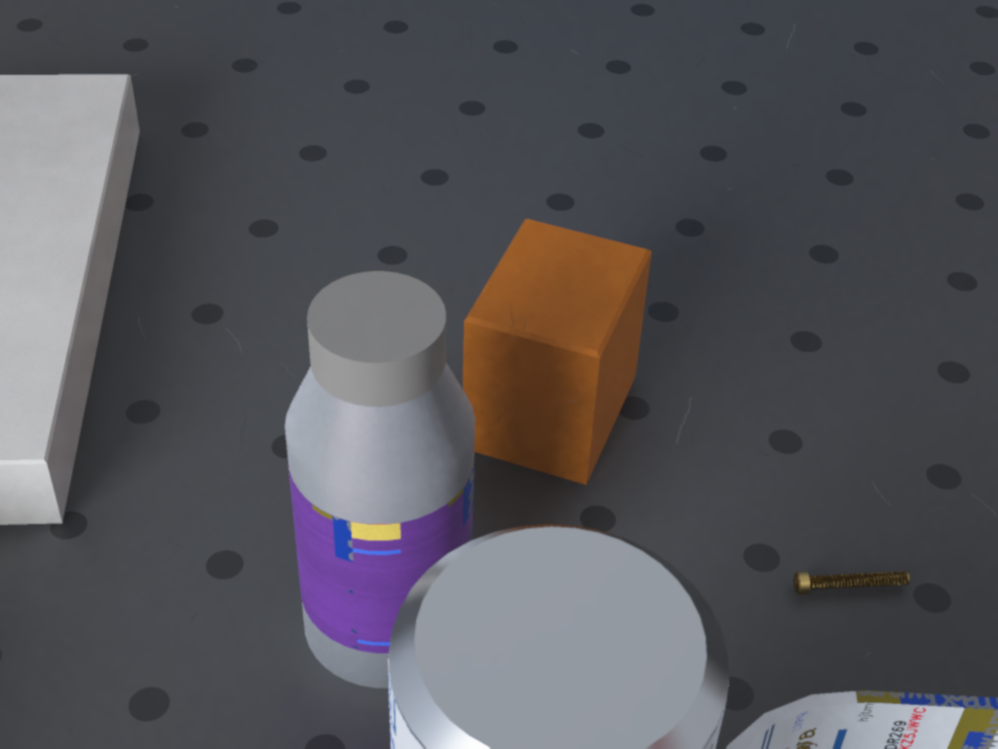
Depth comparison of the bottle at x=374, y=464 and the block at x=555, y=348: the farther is the block.
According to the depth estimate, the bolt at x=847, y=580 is 406 mm from the camera.
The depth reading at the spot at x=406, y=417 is 325 mm.
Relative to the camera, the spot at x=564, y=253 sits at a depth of 428 mm.
